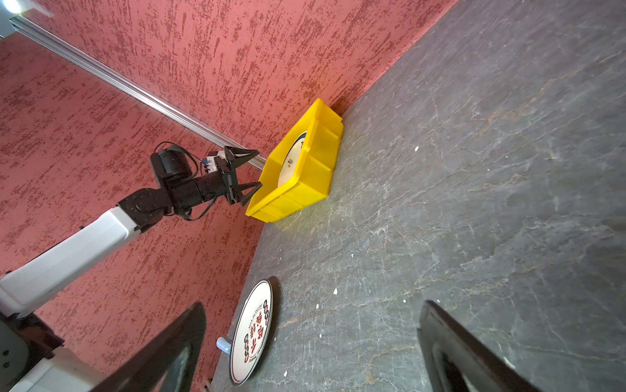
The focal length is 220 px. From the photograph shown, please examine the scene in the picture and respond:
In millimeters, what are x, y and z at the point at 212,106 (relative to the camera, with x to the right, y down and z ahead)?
(-350, -285, 796)

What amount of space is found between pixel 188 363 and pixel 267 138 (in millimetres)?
837

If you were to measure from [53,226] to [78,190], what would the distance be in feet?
0.340

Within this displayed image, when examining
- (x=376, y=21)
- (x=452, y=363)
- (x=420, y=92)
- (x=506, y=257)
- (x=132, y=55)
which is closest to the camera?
(x=452, y=363)

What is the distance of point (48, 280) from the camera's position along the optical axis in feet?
1.090

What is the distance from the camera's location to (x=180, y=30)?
0.591 meters

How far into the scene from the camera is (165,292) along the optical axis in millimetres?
675

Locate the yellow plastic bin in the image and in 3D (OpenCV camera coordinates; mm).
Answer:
(305, 180), at (-8, -20, 477)

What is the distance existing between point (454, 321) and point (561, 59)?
0.287m

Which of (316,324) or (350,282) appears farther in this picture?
(316,324)

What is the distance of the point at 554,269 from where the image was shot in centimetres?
16.0

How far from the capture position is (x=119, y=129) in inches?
29.43

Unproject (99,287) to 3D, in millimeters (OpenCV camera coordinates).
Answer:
(-575, 248, 600)

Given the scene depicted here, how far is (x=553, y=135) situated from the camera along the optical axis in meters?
0.195

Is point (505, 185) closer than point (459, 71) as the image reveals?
Yes

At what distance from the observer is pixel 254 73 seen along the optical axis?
65.1 cm

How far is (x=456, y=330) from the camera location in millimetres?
76

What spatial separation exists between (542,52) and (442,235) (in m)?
0.211
